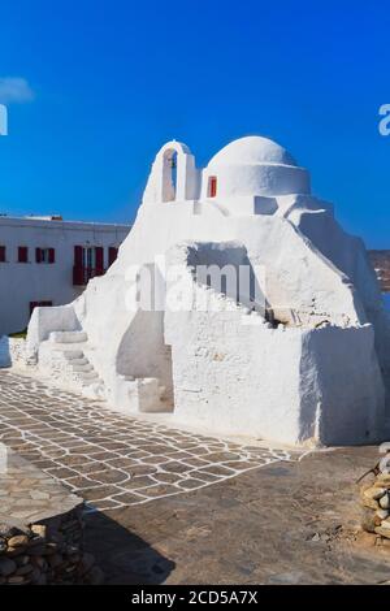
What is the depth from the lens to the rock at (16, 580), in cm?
437.1
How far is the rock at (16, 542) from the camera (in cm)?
436.3
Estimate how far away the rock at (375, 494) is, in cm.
591.0
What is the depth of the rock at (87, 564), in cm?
502.9
